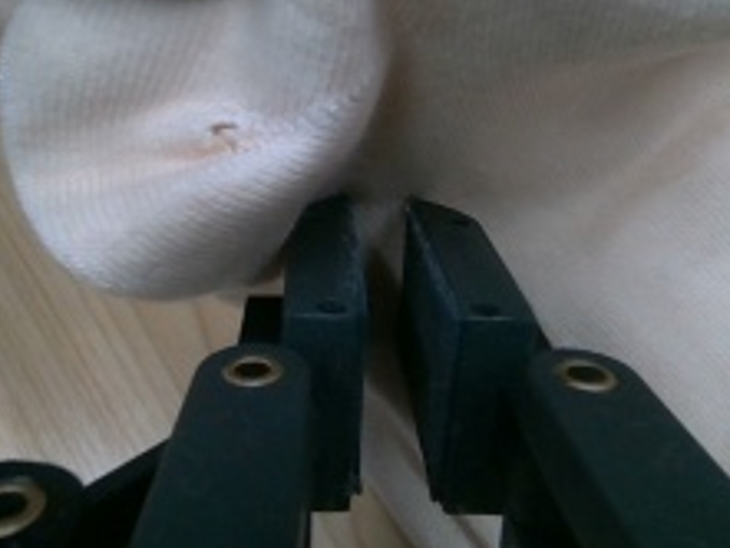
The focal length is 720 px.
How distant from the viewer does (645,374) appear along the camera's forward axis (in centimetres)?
9.9

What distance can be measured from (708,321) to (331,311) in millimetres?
58

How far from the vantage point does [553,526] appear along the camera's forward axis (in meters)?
0.064

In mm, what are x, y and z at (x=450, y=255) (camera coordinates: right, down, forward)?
(10, -2, 83)

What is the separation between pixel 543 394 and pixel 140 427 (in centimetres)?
6.8

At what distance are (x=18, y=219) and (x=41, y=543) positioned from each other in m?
0.090

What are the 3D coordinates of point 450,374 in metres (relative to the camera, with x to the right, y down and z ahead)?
(0.008, 0.010, 0.072)

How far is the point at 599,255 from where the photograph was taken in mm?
107

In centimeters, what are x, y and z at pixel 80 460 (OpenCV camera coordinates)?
(-4.3, 2.8, 10.7)

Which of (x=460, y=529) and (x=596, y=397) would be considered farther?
(x=460, y=529)

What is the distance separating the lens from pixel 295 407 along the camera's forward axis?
0.062m

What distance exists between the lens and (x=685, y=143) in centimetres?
11.4

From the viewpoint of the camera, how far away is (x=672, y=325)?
0.333ft

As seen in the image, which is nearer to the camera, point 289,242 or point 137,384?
point 289,242

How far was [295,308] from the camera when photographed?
0.237ft

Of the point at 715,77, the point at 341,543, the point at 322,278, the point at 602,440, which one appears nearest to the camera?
the point at 602,440

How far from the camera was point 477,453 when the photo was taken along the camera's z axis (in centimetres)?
7.5

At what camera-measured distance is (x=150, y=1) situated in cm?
7.1

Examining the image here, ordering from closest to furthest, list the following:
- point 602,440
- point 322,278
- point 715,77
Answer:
point 602,440
point 322,278
point 715,77

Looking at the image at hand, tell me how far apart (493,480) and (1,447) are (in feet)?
0.250

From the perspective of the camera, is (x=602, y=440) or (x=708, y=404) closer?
(x=602, y=440)

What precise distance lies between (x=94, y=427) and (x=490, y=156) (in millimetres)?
71

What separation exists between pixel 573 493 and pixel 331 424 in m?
0.026
